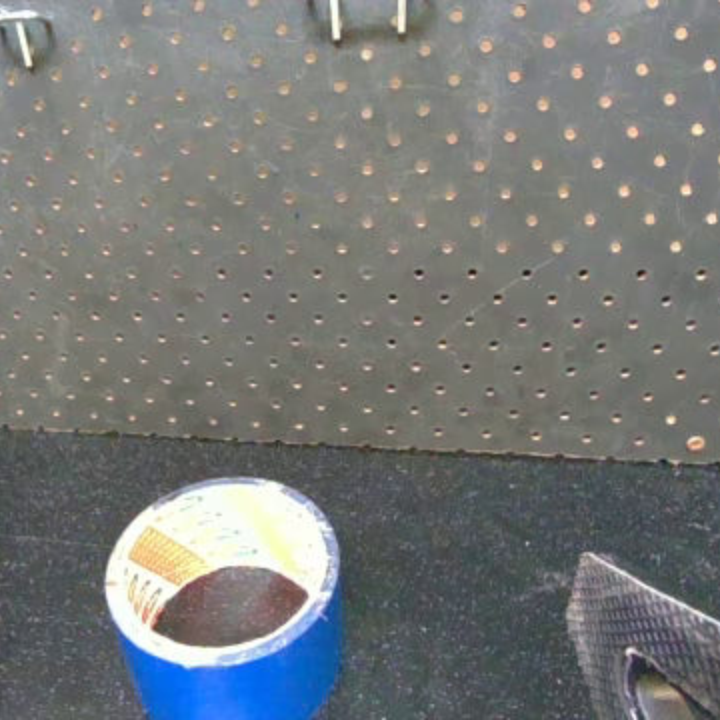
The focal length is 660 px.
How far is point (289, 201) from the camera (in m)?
0.33
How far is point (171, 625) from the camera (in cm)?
28.5
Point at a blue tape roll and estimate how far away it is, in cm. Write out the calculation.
Pixel: (263, 679)
Edge pixels: (109, 599), (339, 599)
Apparent size = 339 - 109 = 230 px
Real size ≈ 8.2 cm
Distance = focal length * real size / apparent size = 660 * 8.2 / 230 = 23.5 cm
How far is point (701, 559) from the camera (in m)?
0.29
